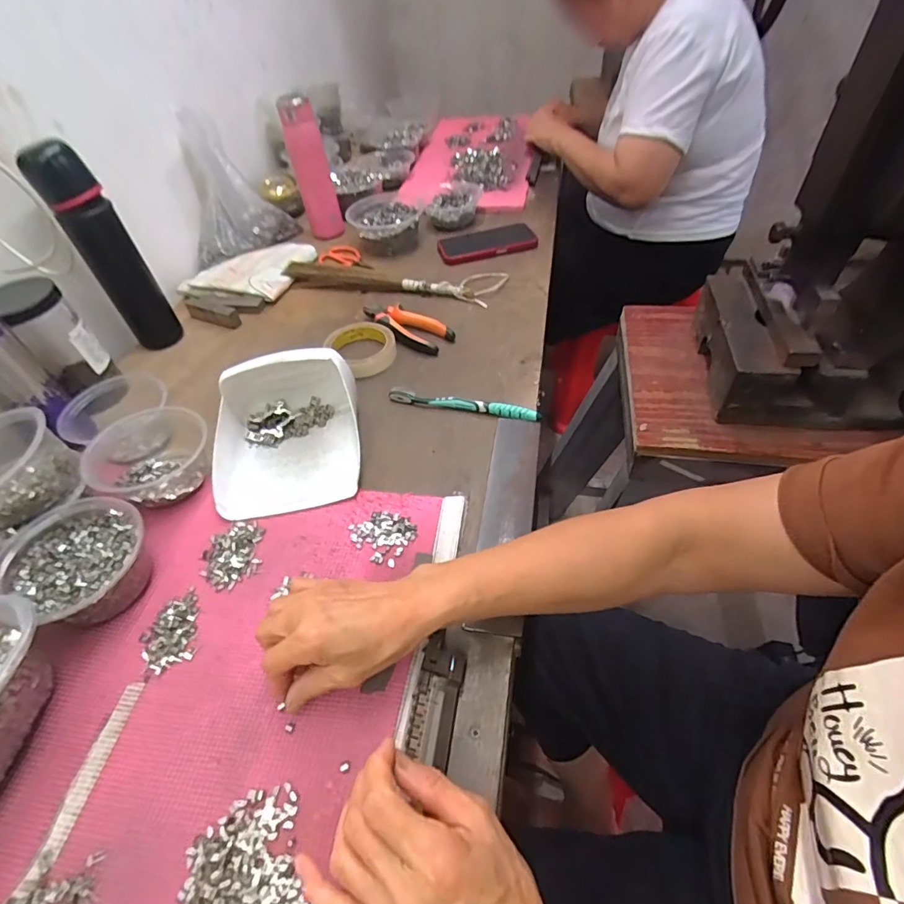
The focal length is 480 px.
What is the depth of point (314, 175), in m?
0.833
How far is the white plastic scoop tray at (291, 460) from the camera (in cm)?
52.1
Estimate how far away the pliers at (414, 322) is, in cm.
69.0
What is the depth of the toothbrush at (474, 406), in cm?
57.9
